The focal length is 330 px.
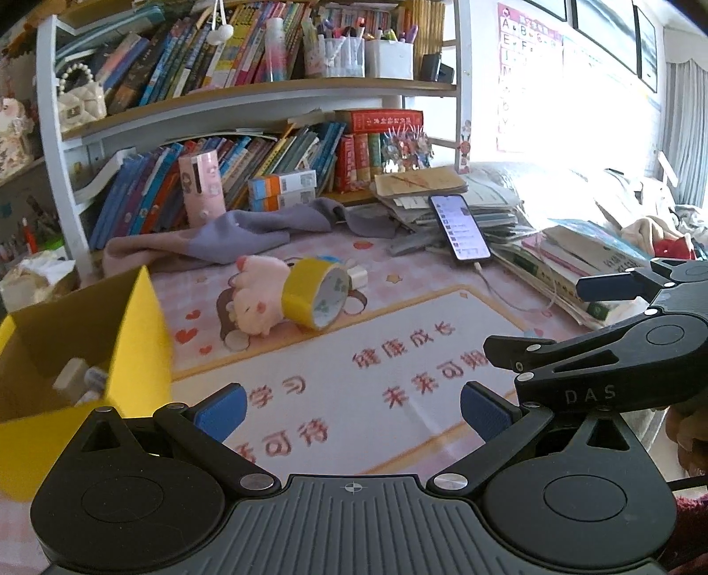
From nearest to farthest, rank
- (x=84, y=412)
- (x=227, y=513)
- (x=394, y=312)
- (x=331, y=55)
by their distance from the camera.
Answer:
(x=227, y=513) < (x=84, y=412) < (x=394, y=312) < (x=331, y=55)

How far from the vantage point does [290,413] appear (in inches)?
12.03

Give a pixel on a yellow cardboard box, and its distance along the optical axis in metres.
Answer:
(133, 336), 0.248 metres

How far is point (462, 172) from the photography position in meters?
0.79

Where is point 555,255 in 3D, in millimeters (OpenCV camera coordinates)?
(331, -84, 472)

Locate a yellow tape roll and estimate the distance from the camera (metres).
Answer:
[317,299], 0.404 metres

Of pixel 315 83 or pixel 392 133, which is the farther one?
pixel 392 133

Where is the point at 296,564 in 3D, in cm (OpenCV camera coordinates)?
(-0.9, 4.0, 3.9)

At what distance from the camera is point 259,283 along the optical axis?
1.270ft

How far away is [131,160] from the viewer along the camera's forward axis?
0.54 metres

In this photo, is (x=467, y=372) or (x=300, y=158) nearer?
(x=467, y=372)

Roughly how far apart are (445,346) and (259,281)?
0.773 feet

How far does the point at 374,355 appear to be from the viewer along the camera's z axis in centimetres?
37.3

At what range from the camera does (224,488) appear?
5.9 cm

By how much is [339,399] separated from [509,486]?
0.909ft

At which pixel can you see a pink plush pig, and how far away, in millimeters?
(255,301), 377 millimeters

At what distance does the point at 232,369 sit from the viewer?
0.36m

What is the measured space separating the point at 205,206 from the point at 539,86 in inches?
56.72

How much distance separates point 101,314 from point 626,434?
0.47 m

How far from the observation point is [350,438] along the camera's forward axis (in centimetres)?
28.2
